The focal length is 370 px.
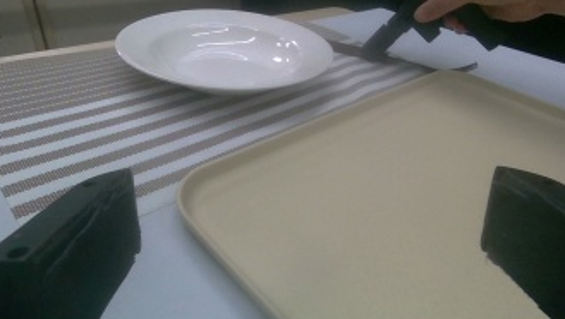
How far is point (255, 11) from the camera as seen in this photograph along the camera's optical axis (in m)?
1.562

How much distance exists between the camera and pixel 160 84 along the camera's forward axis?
354mm

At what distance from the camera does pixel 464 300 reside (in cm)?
19.5

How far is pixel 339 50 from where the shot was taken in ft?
1.598

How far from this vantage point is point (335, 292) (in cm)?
19.0

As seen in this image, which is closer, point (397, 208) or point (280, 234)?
point (280, 234)

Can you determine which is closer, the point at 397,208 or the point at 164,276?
the point at 164,276

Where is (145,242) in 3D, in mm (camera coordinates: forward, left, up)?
(204, 76, -46)

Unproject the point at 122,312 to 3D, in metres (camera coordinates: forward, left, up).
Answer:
(0.170, 0.074, -0.071)

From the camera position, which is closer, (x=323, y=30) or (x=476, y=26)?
(x=476, y=26)

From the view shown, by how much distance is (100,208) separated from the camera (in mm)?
74

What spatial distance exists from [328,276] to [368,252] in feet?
0.101

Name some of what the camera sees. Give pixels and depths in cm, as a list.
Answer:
- plate (222, 48): 42.7 cm

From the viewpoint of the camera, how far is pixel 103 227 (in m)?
0.074

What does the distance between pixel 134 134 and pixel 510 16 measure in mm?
387

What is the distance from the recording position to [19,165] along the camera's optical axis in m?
0.241

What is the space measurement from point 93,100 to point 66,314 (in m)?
0.295

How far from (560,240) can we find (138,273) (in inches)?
6.97
